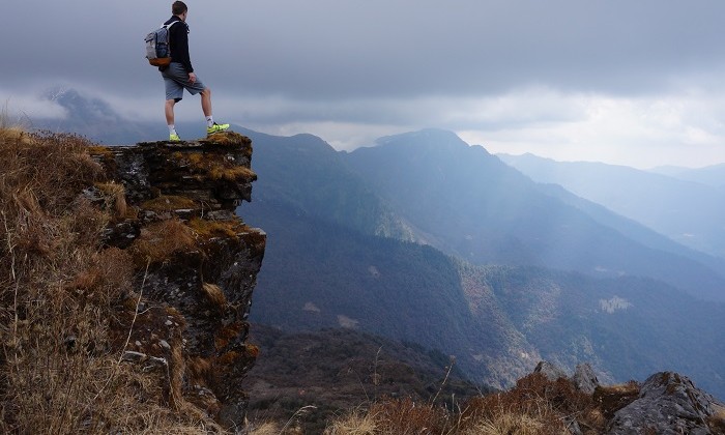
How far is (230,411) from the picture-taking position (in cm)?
912

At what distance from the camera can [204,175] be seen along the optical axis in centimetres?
1056

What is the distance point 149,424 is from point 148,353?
1666 millimetres

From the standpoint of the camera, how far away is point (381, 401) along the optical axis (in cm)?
667

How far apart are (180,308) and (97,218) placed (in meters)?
2.19

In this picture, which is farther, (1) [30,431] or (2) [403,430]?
(2) [403,430]

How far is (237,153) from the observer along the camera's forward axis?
1159cm

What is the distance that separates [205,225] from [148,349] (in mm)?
4653

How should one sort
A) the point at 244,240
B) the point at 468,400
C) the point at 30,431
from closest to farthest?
1. the point at 30,431
2. the point at 468,400
3. the point at 244,240

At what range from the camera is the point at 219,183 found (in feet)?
35.2

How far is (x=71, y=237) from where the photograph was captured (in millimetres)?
6055

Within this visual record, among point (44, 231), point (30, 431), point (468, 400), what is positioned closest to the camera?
point (30, 431)

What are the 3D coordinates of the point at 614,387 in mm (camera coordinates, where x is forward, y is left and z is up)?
(9664, -5576, -3767)

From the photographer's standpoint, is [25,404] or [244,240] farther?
[244,240]

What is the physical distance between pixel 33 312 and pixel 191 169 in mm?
6985

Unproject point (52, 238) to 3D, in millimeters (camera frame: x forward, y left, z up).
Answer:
(5758, 4086, -280)

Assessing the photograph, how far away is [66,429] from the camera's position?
3.04 meters

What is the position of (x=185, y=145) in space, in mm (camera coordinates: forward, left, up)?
(10594, 4280, 1745)

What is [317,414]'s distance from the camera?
179 feet

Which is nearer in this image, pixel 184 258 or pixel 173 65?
pixel 184 258

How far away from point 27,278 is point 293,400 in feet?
249

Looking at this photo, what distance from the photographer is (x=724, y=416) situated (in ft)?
23.6

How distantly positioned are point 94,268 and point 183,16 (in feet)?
22.4
